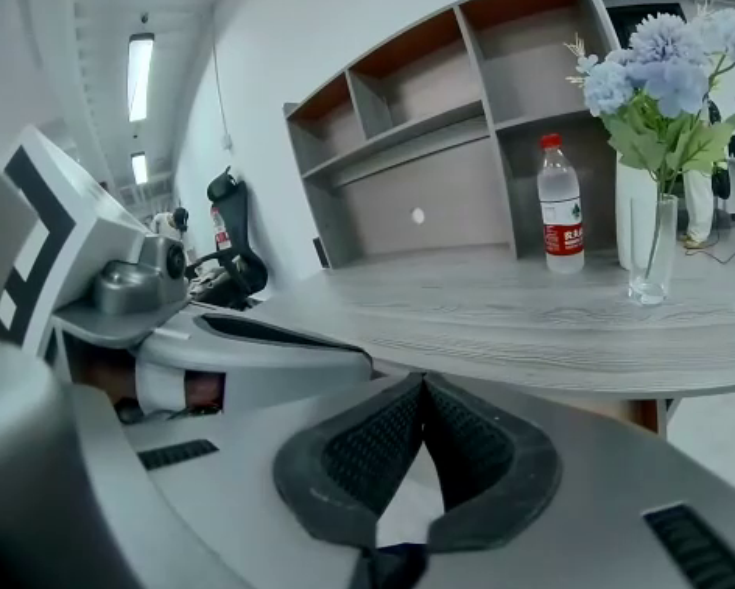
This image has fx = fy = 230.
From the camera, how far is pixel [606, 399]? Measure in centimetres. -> 13.2
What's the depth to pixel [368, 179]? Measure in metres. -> 0.729
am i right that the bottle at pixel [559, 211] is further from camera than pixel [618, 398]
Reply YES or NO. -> YES
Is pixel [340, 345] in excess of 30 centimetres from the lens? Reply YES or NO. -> NO
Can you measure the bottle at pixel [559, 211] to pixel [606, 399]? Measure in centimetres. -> 27.0
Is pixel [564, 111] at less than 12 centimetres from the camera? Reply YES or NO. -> NO
